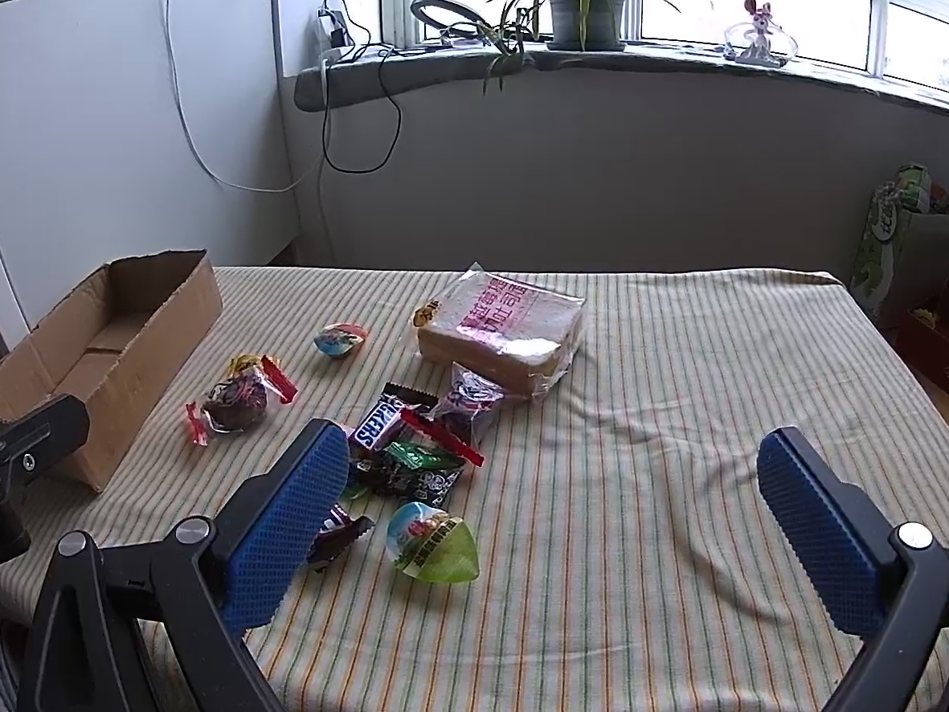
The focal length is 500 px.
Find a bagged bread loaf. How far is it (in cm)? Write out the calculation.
Location: (513, 332)
Opposite edges: (422, 307), (573, 354)
Apparent size = √((573 − 422)² + (354 − 307)²) = 158 px
Actual size ≈ 11.5 cm
Distance from the camera = focal length × actual size / apparent size = 500 × 11.5 / 158 = 36.4 cm
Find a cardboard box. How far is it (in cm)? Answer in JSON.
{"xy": [142, 346], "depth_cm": 27.4}
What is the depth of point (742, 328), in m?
0.392
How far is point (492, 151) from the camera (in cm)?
79.6
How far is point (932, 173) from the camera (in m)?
0.749
